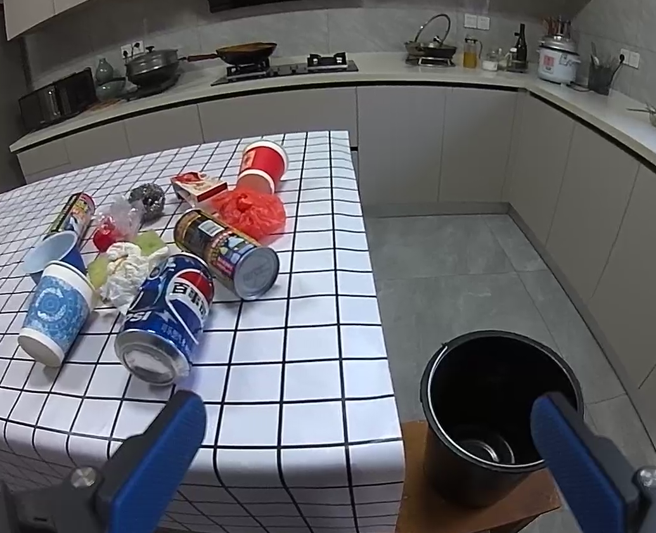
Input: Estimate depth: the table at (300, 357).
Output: 0.305 m
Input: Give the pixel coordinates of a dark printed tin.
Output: (226, 253)
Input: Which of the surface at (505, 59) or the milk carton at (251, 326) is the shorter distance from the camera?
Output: Not found
